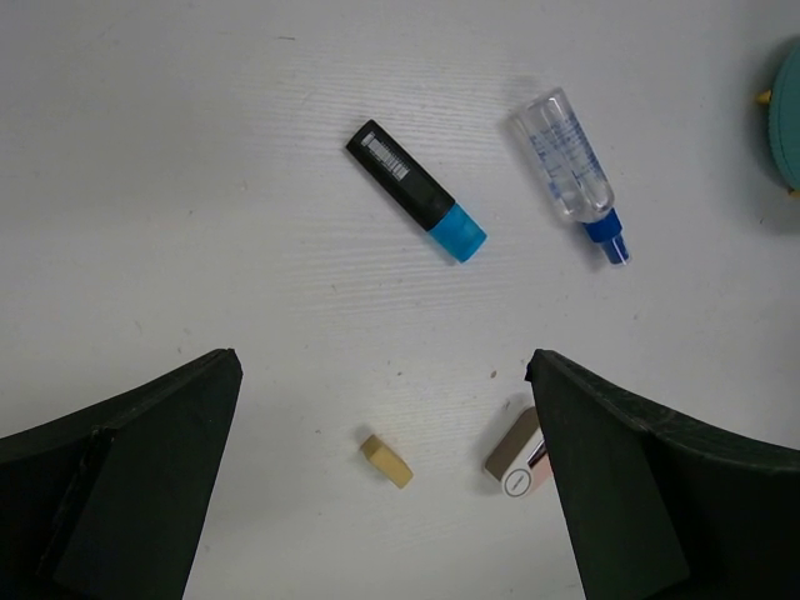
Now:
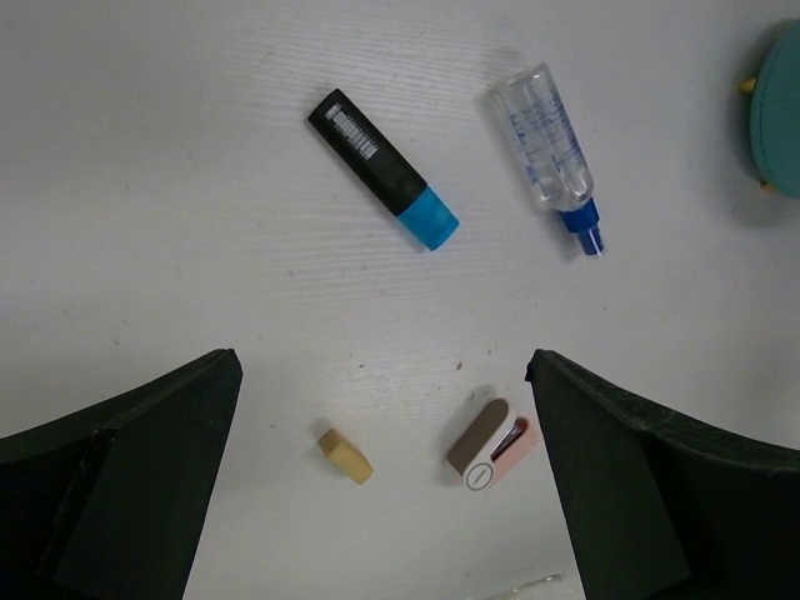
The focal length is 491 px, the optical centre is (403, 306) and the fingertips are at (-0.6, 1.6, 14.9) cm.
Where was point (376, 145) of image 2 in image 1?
[407, 167]
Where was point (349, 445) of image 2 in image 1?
[389, 450]
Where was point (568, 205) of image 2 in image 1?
[590, 217]
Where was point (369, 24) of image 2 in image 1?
[397, 63]
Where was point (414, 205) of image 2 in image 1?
[443, 221]
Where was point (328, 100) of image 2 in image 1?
[363, 130]
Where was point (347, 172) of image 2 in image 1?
[382, 193]
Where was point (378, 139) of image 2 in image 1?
[408, 162]
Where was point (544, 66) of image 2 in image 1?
[559, 90]
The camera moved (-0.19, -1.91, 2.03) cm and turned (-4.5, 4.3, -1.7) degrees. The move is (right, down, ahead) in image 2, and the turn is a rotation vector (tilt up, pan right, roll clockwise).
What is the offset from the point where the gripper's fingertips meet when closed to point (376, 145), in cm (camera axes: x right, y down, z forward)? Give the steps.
In image 1: (407, 167)
Lens distortion: small
Without the rotation = (407, 167) rotated by (4.5, -4.3, 1.7) degrees = (375, 124)
Disparity in y = 124 - 145 = -21 px
Pixels from centre = 124 - 306 = -182 px
Depth = (focal length * move down - pixels from centre * move ahead) / disparity = (491 * (-1.91) - (-182) * 2.03) / (-21) = (-937.81 - (-369.46)) / (-21) = -568.35 / (-21) = 27.1 cm
Right of the camera = (x - centre x) * depth / focal length = (376 - 403) * 27.1 / 491 = -1.5 cm
Down from the camera = (y - centre y) * depth / focal length = (145 - 306) * 27.1 / 491 = -8.9 cm
From the fingertips = (right, down, depth) - fingertips = (-1.5, -8.9, 27.1) - (-0.6, 1.6, 14.9) = (-0.9, -10.5, 12.2) cm
Between the fingers? no
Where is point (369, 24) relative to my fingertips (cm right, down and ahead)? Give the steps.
In image 1: (397, 63)
Lens distortion: small
Without the rotation = (397, 63) rotated by (4.5, -4.3, 1.7) degrees = (367, 11)
Disparity in y = 11 - 24 = -13 px
Pixels from centre = 11 - 306 = -295 px
Depth = (focal length * move down - pixels from centre * move ahead) / disparity = (491 * (-1.91) - (-295) * 2.03) / (-13) = (-937.81 - (-598.85)) / (-13) = -338.96 / (-13) = 26.1 cm
Right of the camera: about -1.8 cm
Down from the camera: about -15.2 cm
From the fingertips = (right, down, depth) - fingertips = (-1.8, -15.2, 26.1) - (-0.6, 1.6, 14.9) = (-1.2, -16.8, 11.2) cm
Between the fingers? no
